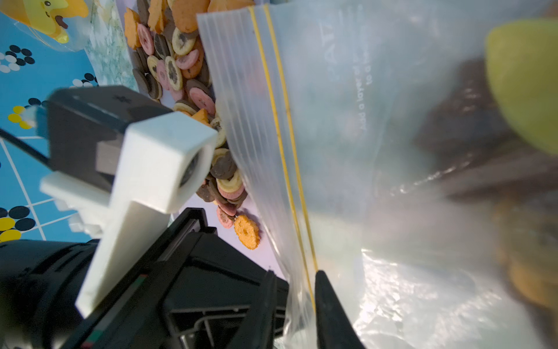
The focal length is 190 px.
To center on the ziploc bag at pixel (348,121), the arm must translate right.
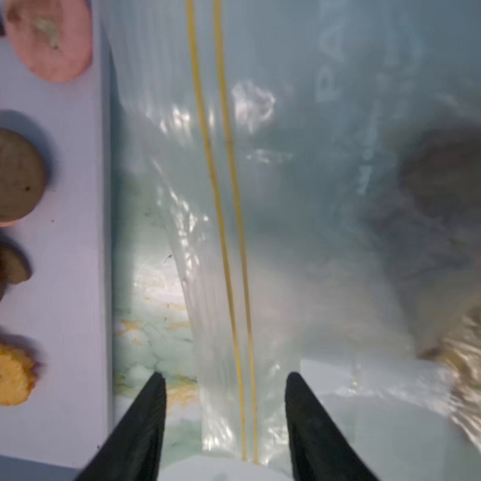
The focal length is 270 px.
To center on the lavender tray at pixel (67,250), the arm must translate left.
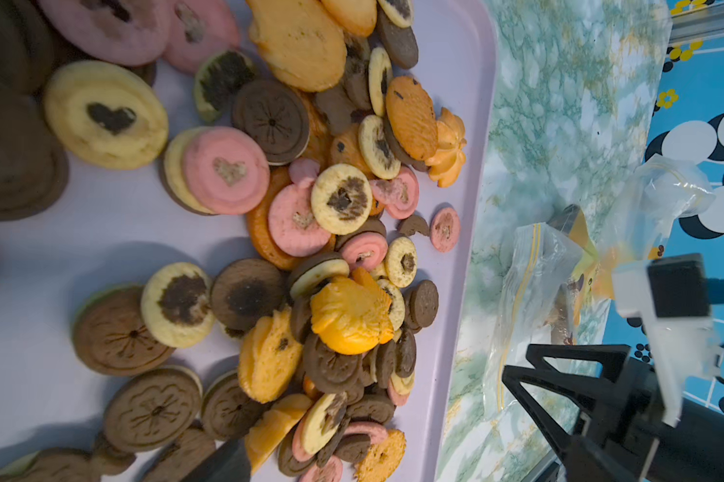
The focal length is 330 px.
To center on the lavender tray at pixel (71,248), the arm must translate left.
